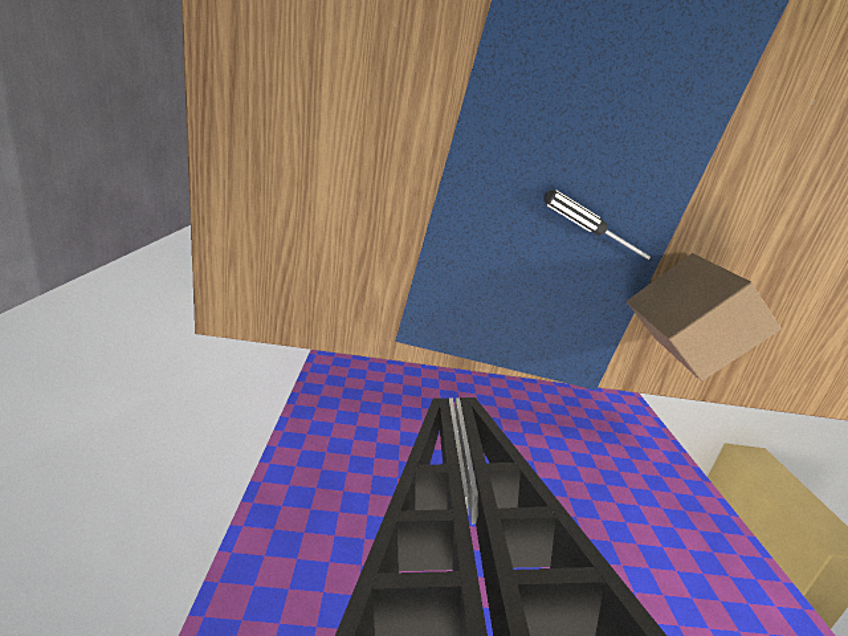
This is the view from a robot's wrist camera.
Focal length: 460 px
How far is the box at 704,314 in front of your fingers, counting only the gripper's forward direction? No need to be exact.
Approximately 0.20 meters
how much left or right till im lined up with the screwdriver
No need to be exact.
Right: 0.13 meters
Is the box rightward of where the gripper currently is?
Yes
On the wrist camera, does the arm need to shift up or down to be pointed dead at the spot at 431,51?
Up
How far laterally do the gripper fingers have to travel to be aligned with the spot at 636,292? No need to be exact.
Right: 0.19 meters
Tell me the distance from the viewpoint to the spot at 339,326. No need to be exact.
Approximately 0.42 meters
